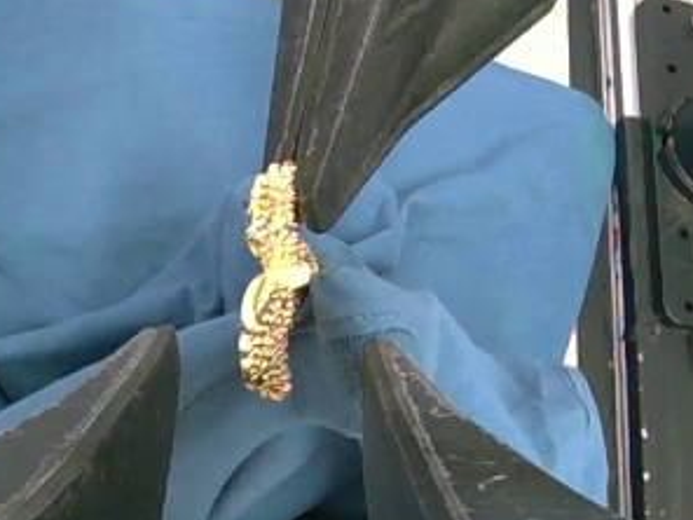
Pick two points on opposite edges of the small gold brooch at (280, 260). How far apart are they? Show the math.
Actual size ≈ 3.9 cm
Endpoints: (272, 399), (287, 163)
Size in the image = sqrt((287 - 272)^2 + (399 - 163)^2) = 236 px
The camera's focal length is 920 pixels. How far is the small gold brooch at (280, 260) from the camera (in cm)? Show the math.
Depth = focal length * actual size / size in the image = 920 * 3.9 / 236 = 15.2 cm
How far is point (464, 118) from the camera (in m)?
0.466
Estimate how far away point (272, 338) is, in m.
0.150
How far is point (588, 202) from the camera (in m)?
0.471
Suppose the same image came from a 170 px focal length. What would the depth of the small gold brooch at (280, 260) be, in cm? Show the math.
Depth = focal length * actual size / size in the image = 170 * 3.9 / 236 = 2.8 cm
